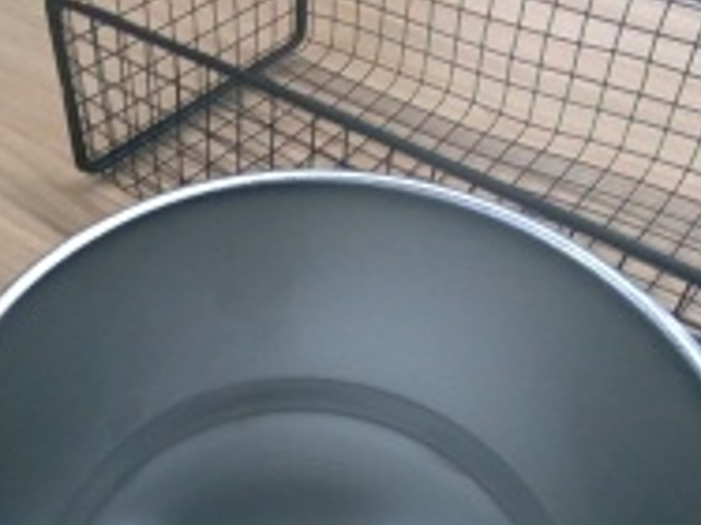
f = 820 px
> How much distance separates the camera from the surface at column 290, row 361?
0.100 metres or so.
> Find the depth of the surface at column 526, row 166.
Close to 0.355 metres.
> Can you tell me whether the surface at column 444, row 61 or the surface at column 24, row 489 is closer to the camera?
The surface at column 24, row 489 is nearer.
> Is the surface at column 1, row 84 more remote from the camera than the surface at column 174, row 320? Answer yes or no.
Yes
